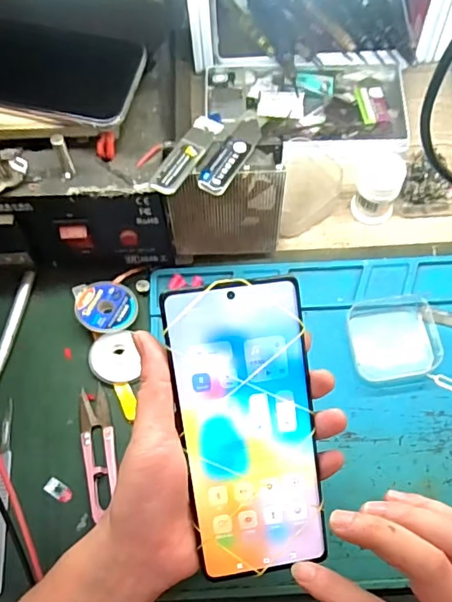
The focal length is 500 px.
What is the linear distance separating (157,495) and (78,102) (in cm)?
33.4

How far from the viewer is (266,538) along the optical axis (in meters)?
0.26

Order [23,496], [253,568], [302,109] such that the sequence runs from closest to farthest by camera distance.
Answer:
[253,568], [23,496], [302,109]

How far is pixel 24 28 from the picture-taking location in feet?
1.35

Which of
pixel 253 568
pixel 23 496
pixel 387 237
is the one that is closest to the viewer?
pixel 253 568

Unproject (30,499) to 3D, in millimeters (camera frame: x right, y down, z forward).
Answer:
(-135, 137, 327)

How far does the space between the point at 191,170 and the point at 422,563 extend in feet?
0.88

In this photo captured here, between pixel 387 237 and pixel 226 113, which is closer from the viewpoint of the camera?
pixel 387 237

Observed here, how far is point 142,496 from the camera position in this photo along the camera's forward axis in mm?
242

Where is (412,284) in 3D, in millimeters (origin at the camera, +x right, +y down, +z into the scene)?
(146, -9, 399)

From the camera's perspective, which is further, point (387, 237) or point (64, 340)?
point (387, 237)

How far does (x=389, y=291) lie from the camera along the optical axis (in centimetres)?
39.7

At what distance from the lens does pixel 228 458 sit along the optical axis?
0.861 ft

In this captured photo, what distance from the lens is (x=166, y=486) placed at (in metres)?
0.25

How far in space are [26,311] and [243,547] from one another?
254 mm

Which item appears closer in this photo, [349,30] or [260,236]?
[260,236]

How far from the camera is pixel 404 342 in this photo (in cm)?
37.8

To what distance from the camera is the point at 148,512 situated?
0.793 feet

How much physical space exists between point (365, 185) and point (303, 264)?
7.6 centimetres

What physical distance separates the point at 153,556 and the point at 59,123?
27.0cm

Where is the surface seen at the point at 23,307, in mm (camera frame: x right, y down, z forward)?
(-157, 10, 407)

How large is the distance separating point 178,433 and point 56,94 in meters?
0.30

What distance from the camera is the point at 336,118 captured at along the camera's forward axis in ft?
1.61
